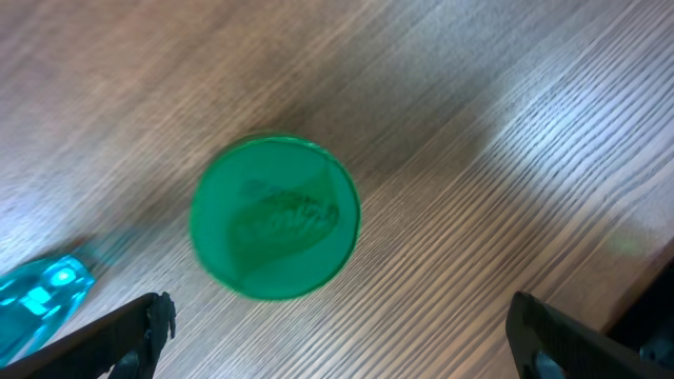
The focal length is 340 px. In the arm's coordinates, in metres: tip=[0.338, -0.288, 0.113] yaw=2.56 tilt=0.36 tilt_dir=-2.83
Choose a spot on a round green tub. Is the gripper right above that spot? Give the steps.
Round green tub: at (276, 215)
Going straight down, the gripper lands at: (309, 254)
Offset right in the picture ≈ -0.012 m
Offset up in the picture ≈ 0.017 m
Picture right, in the arm's axes = (cos(yaw), sin(yaw)) = (cos(2.56), sin(2.56)) = (-0.836, 0.549)
Picture up, in the arm's axes = (-sin(yaw), cos(yaw)) = (-0.549, -0.836)
Move = offset right × picture right + offset up × picture up = -0.012 × (-0.836, 0.549) + 0.017 × (-0.549, -0.836) = (0.001, -0.021) m
Goal = tip + move = (0.338, -0.288) + (0.001, -0.021) = (0.339, -0.309) m
Length of the move = √(0.001² + (-0.021)²) = 0.021 m
Lined up (within 0.02 m)? 0.021 ≥ 0.02, so no
